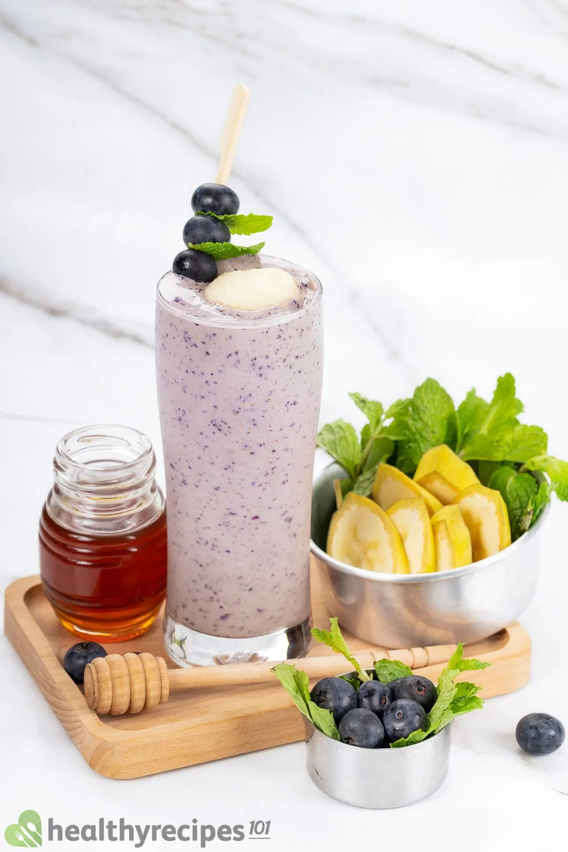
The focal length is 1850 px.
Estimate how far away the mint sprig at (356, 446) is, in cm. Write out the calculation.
Opposite edges: (357, 393), (357, 492)
Actual size ~ 4.2 cm
Size in the image = 492 - 393 = 99 px
Distance = focal length * actual size / size in the image = 1850 * 4.2 / 99 = 78.5 cm
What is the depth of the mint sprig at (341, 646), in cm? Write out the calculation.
Opposite edges: (330, 618), (367, 681)
Actual size ~ 2.6 cm
Size in the image = sqrt((367 - 330)**2 + (681 - 618)**2) = 73 px
Distance = focal length * actual size / size in the image = 1850 * 2.6 / 73 = 65.9 cm
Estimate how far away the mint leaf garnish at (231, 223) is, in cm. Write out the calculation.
Opposite edges: (196, 215), (272, 217)
Actual size ~ 2.8 cm
Size in the image = sqrt((272 - 196)**2 + (217 - 215)**2) = 76 px
Distance = focal length * actual size / size in the image = 1850 * 2.8 / 76 = 68.2 cm
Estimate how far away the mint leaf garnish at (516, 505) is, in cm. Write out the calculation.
Opposite edges: (500, 466), (527, 529)
Actual size ~ 2.8 cm
Size in the image = sqrt((527 - 500)**2 + (529 - 466)**2) = 69 px
Distance = focal length * actual size / size in the image = 1850 * 2.8 / 69 = 75.1 cm
